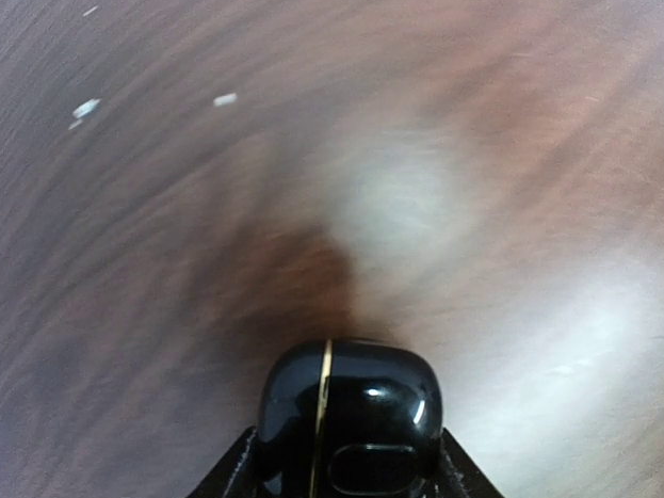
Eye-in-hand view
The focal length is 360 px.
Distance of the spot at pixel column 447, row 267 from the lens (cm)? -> 9.3 cm.
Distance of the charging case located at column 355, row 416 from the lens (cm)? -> 6.9 cm.
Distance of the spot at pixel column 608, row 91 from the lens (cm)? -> 9.2 cm.
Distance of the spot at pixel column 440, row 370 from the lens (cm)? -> 9.3 cm.
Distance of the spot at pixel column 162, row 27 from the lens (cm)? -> 9.9 cm.
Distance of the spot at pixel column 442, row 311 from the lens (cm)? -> 9.3 cm.
